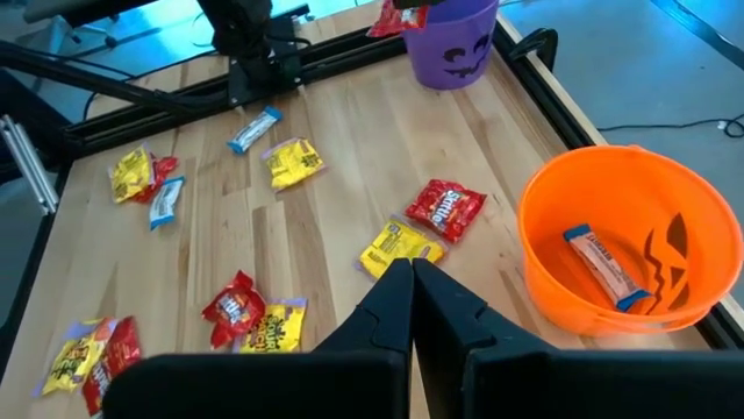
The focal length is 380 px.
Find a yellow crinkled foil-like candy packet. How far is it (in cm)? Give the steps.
Pixel: (133, 175)
Edges: (112, 185), (152, 161)
Size in the image = √((152 − 112)² + (185 − 161)²) = 47 px
Real size ≈ 7.1 cm
Distance = focal length × real size / size in the image = 380 × 7.1 / 47 = 57.4 cm
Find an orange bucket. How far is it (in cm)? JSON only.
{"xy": [657, 214], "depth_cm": 32.6}
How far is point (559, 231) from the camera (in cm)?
38.3
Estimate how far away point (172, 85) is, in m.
0.70
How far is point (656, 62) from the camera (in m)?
1.63
